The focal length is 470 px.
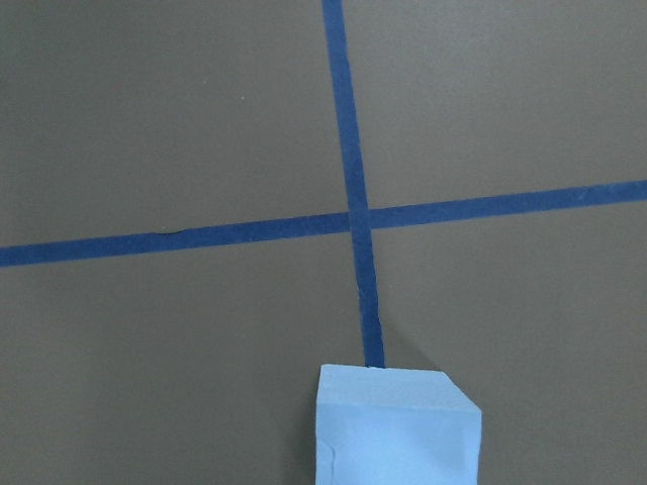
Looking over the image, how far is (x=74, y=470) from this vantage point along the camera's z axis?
22.9 centimetres

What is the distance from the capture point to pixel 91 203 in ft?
0.771

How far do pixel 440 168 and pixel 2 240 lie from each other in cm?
22.3

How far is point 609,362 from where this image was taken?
224mm

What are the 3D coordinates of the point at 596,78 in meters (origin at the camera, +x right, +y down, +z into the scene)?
(0.135, -0.081, 0.230)

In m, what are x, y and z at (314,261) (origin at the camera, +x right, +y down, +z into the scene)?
(-0.004, 0.010, 0.230)

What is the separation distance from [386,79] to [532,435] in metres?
0.188

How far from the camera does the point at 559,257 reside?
8.94 inches

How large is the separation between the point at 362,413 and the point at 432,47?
6.95 inches

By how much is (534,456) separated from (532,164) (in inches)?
5.57

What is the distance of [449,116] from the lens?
0.231 meters

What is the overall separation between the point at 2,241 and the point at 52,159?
0.049m

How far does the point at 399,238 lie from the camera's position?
9.04 inches

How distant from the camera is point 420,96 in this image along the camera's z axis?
23.2 cm

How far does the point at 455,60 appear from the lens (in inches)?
9.15

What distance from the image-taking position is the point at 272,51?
0.772 ft

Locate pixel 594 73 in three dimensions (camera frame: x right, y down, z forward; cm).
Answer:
(13.4, -8.3, 23.0)

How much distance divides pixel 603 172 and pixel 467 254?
78mm
